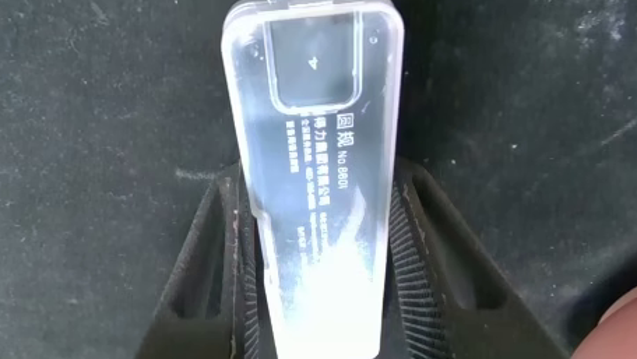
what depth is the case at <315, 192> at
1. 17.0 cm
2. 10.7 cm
2.
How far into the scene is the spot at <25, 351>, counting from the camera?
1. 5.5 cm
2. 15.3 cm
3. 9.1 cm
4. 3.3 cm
2.
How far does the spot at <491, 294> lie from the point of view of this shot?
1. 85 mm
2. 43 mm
1.
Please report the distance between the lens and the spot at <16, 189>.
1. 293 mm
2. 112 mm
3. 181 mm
2.
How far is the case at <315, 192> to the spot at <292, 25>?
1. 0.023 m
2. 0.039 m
2.
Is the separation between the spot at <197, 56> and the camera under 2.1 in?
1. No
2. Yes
1.
